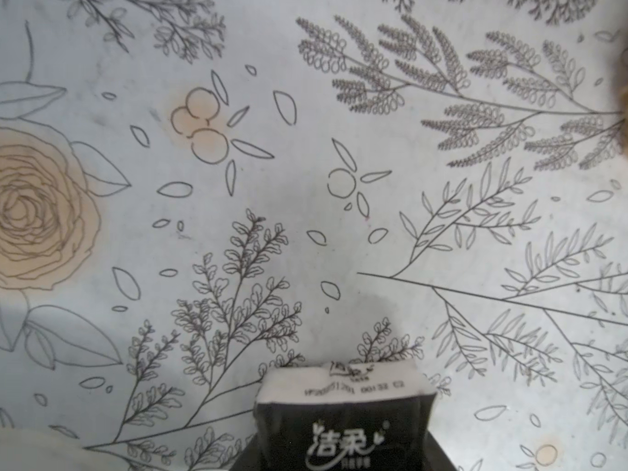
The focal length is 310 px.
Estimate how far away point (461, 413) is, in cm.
10.7
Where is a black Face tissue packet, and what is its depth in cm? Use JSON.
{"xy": [341, 417], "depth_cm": 7.4}
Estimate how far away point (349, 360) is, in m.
0.10
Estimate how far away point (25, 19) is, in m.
0.08
